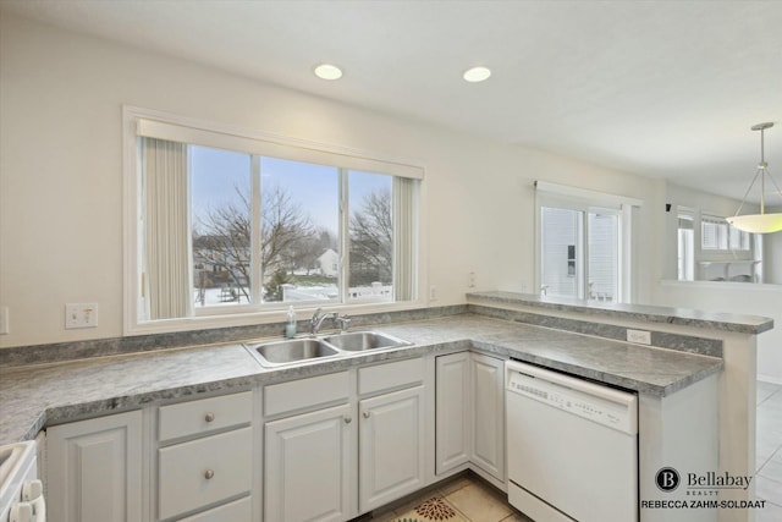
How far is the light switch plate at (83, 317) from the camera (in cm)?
170.6
